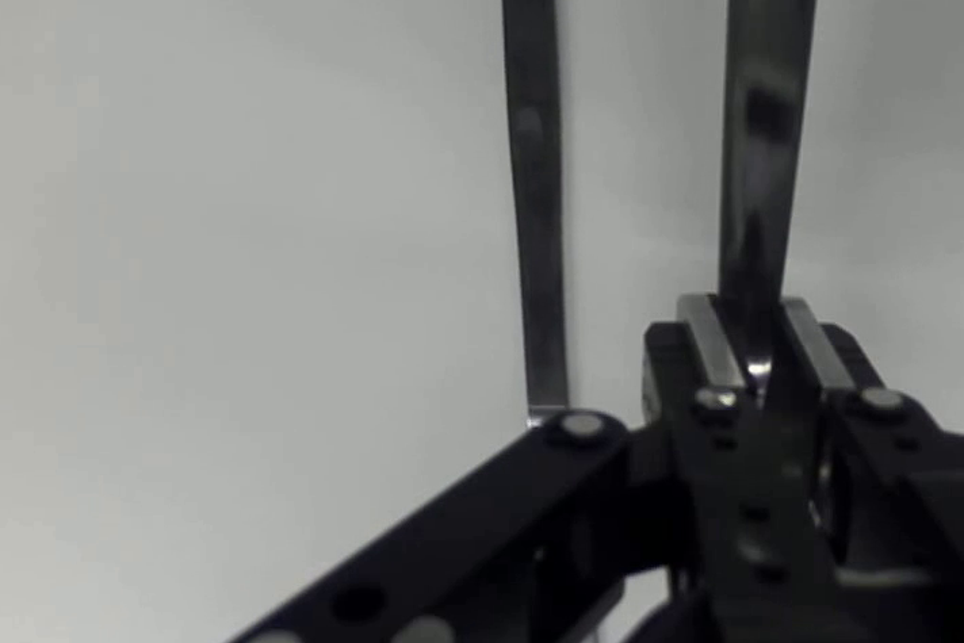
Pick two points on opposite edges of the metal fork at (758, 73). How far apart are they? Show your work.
Actual size ~ 1.4 cm
Edge pixels: (725, 71), (808, 76)
Size in pixels = sqrt((808 - 725)**2 + (76 - 71)**2) = 83 px
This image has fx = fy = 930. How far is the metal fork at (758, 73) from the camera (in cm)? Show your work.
Depth = focal length * actual size / size in pixels = 930 * 1.4 / 83 = 15.7 cm
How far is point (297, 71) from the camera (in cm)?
20.9
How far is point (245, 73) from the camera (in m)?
0.211
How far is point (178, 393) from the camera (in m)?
0.220
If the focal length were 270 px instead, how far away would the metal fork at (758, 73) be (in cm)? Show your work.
Depth = focal length * actual size / size in pixels = 270 * 1.4 / 83 = 4.6 cm
